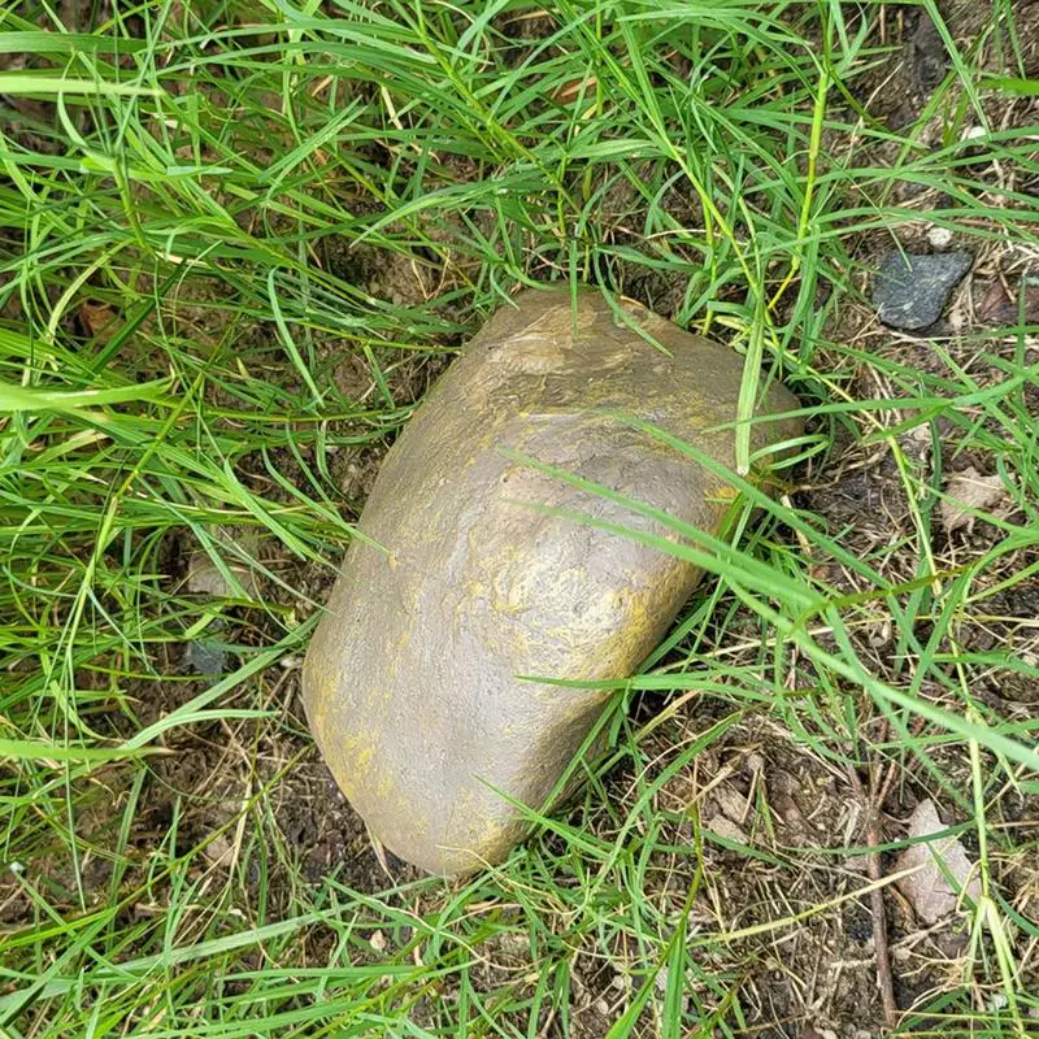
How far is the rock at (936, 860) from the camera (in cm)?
36.2
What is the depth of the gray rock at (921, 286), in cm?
36.6
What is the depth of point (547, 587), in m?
0.372
